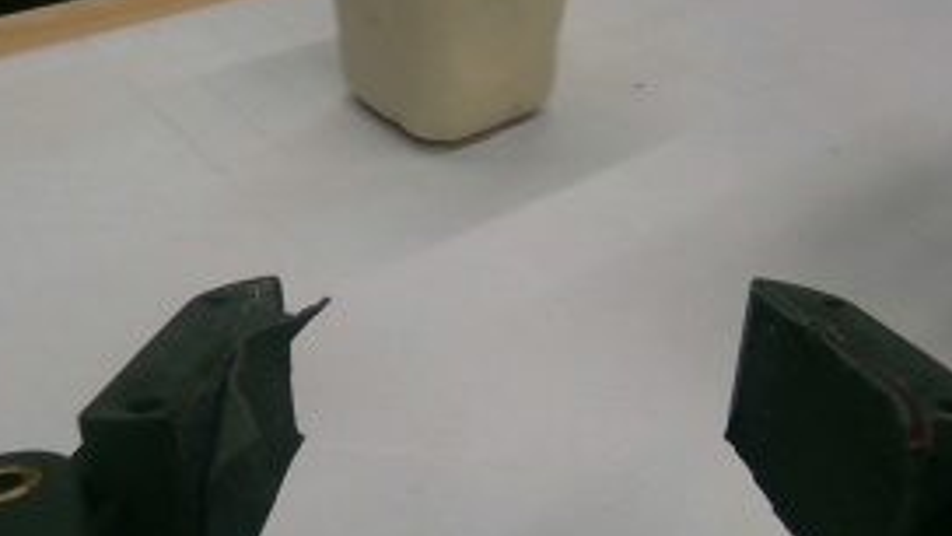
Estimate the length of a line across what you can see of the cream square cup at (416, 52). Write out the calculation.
Real size ≈ 9.4 cm
Edge pixels: (341, 52), (554, 52)
Apparent size = 554 − 341 = 213 px
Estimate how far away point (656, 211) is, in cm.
31.5
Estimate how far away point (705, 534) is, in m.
0.214
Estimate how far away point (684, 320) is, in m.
0.272
